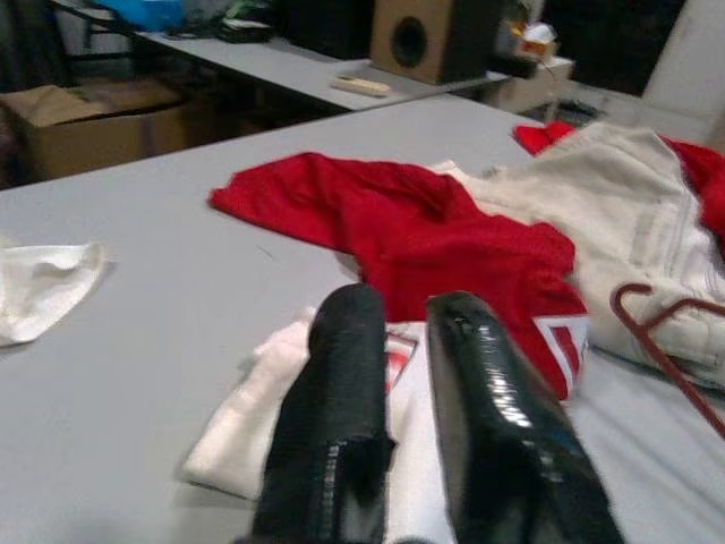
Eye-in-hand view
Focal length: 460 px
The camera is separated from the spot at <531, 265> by 33.8 cm.
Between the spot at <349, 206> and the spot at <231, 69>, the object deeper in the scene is the spot at <231, 69>.
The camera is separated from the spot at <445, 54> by 106.7 cm.
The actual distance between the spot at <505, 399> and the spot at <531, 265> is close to 29.5 cm.
